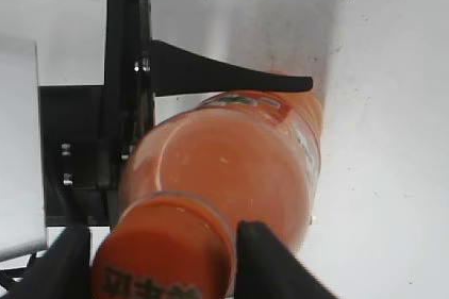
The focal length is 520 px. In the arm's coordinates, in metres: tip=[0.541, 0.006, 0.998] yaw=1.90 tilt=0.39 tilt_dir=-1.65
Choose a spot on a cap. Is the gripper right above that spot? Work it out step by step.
Cap: at (163, 285)
Going straight down, the gripper lands at: (165, 263)
Error right in the picture ≈ 0.005 m
Error up in the picture ≈ 0.002 m
Picture right, in the arm's axes = (cos(yaw), sin(yaw)) = (cos(1.90), sin(1.90)) = (-0.323, 0.946)
Picture up, in the arm's axes = (-sin(yaw), cos(yaw)) = (-0.946, -0.323)
Move = error right × picture right + error up × picture up = 0.005 × (-0.323, 0.946) + 0.002 × (-0.946, -0.323) = (-0.004, 0.004) m
New position = tip + move = (0.541, 0.006) + (-0.004, 0.004) = (0.537, 0.010) m
Distance to move = √((-0.004)² + 0.004²) = 0.006 m
Lined up (within 0.02 m)? 0.006 < 0.02, so yes
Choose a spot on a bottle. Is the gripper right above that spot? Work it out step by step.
Bottle: at (243, 153)
Going straight down, the gripper lands at: (165, 263)
Error right in the picture ≈ 0.011 m
Error up in the picture ≈ 0.019 m
Picture right, in the arm's axes = (cos(yaw), sin(yaw)) = (cos(1.90), sin(1.90)) = (-0.323, 0.946)
Picture up, in the arm's axes = (-sin(yaw), cos(yaw)) = (-0.946, -0.323)
Move = error right × picture right + error up × picture up = 0.011 × (-0.323, 0.946) + 0.019 × (-0.946, -0.323) = (-0.022, 0.004) m
New position = tip + move = (0.541, 0.006) + (-0.022, 0.004) = (0.519, 0.010) m
Distance to move = √((-0.022)² + 0.004²) = 0.022 m
Lined up (within 0.02 m)? 0.022 ≥ 0.02, so no
